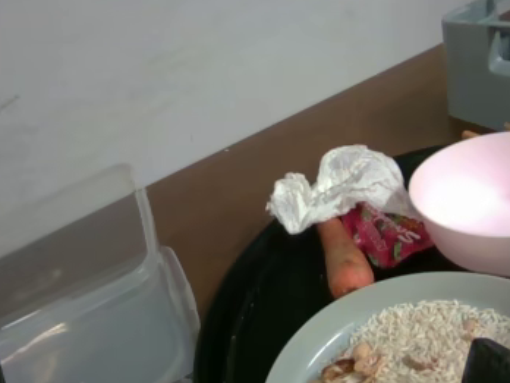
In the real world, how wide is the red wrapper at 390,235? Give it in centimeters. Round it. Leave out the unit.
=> 5
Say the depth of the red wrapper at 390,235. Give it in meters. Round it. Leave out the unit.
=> 0.36
